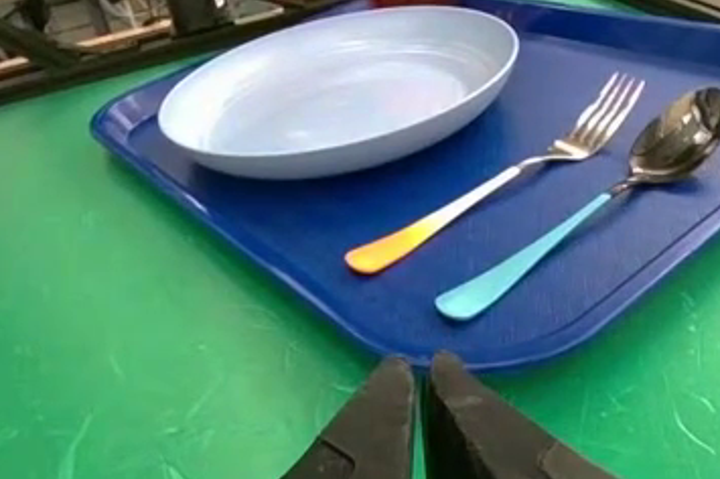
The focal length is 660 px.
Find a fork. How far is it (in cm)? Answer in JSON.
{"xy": [574, 149], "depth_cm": 37.8}
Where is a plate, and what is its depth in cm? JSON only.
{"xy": [349, 90], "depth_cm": 49.3}
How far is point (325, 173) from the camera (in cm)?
38.5
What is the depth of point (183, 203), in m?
0.407
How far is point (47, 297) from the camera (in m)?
0.366
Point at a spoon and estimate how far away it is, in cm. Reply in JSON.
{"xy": [678, 141], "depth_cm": 34.1}
